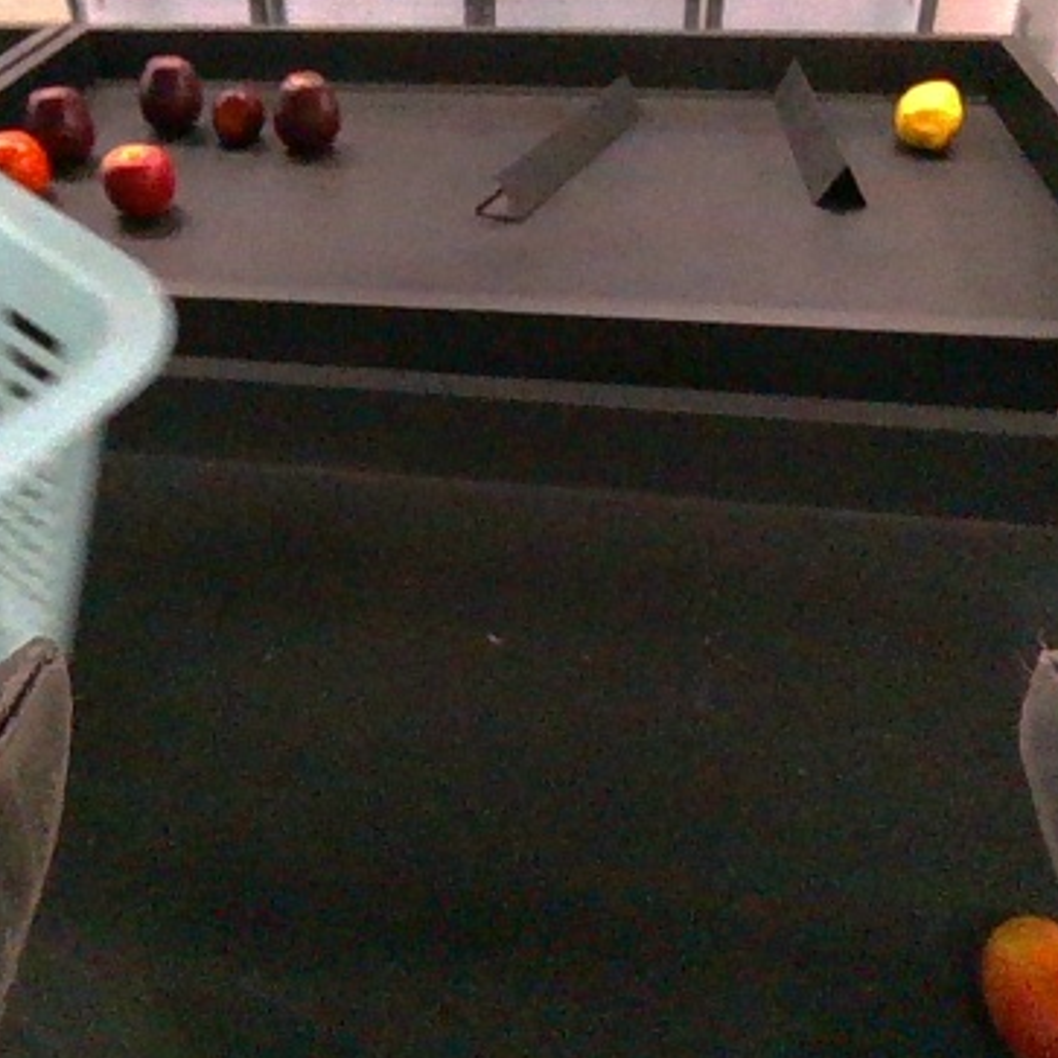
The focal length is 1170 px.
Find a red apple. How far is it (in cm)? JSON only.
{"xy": [135, 173], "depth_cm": 117.8}
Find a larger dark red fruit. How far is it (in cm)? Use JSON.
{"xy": [167, 91], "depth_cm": 135.9}
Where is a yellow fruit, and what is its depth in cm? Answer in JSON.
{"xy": [931, 115], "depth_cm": 124.4}
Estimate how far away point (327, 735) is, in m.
0.631
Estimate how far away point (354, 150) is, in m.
1.334
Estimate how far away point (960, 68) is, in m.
1.378
